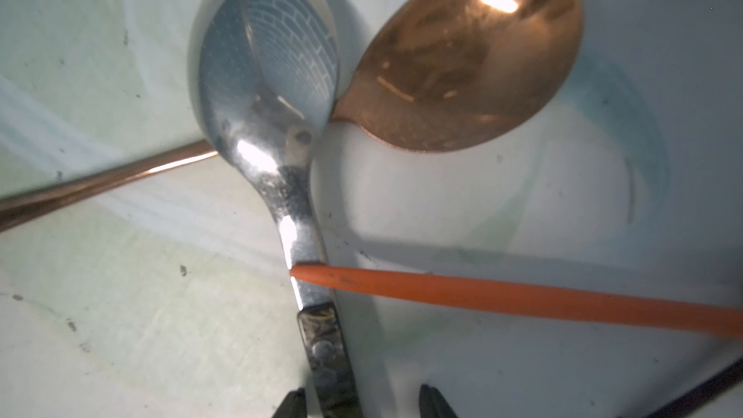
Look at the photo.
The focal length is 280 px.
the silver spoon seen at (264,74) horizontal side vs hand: left
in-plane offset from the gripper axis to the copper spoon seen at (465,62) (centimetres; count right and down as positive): +3, -9
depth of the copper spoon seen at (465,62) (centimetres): 7
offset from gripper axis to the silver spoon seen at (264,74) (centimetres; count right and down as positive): -2, -9
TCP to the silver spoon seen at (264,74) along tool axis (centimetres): 2
